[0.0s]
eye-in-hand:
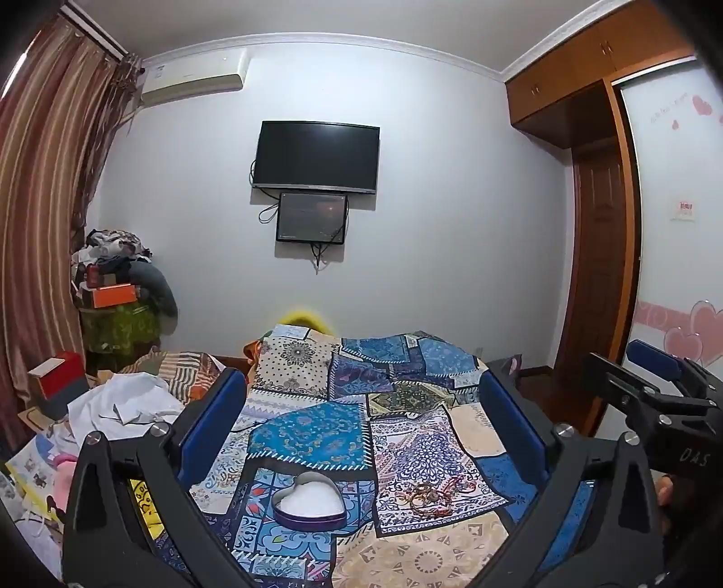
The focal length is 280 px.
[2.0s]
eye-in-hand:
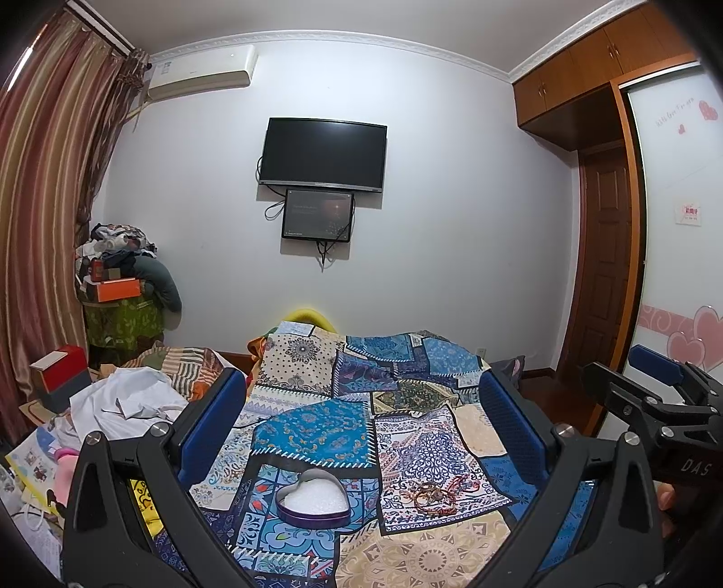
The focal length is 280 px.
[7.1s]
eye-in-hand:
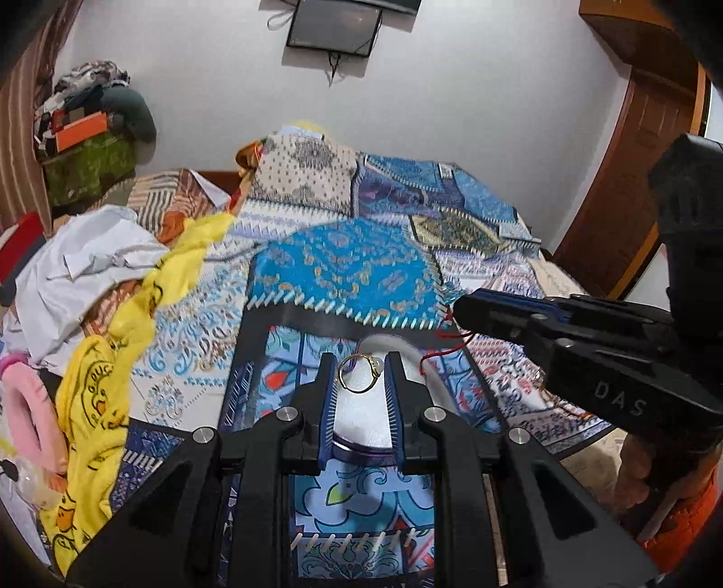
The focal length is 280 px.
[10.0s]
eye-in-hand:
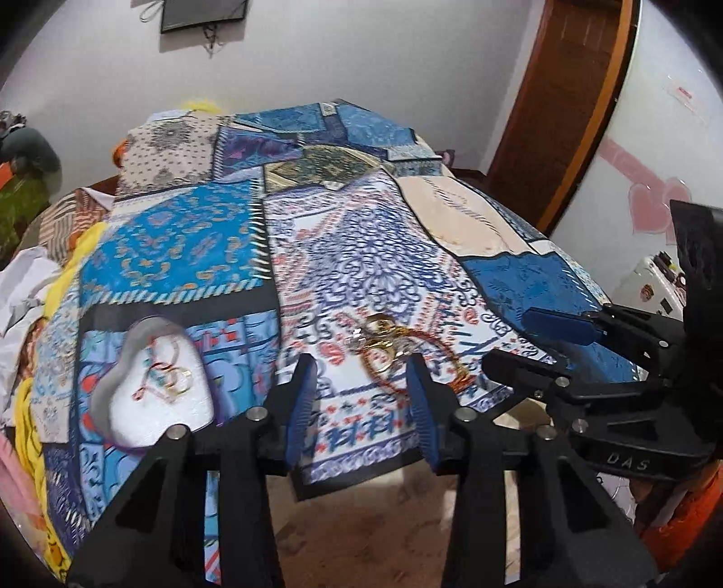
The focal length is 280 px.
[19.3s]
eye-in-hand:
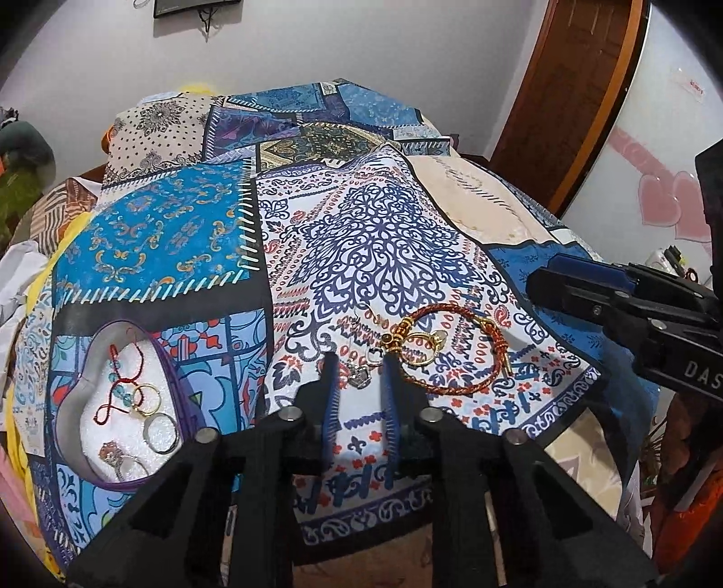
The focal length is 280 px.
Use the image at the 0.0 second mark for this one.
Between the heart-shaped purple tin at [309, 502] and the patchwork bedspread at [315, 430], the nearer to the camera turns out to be the heart-shaped purple tin.
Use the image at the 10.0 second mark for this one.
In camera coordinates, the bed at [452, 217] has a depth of 0.3 m.
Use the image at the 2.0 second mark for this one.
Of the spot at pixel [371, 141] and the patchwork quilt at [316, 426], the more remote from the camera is the spot at pixel [371, 141].
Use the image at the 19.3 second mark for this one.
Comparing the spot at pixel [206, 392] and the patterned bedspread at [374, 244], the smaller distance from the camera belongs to the spot at pixel [206, 392].
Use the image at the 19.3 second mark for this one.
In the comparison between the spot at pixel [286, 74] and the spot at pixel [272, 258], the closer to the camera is the spot at pixel [272, 258].
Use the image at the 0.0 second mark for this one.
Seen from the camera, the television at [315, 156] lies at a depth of 1.5 m.
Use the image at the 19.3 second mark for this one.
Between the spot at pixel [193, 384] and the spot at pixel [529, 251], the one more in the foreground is the spot at pixel [193, 384].
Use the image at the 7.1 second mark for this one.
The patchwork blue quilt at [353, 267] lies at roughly 0.3 m from the camera.
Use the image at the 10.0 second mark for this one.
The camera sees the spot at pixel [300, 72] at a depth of 1.1 m.
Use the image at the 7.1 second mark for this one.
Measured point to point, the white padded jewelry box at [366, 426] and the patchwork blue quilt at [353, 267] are 0.2 m apart.
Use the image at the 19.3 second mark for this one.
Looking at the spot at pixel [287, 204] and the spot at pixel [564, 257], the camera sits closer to the spot at pixel [564, 257].
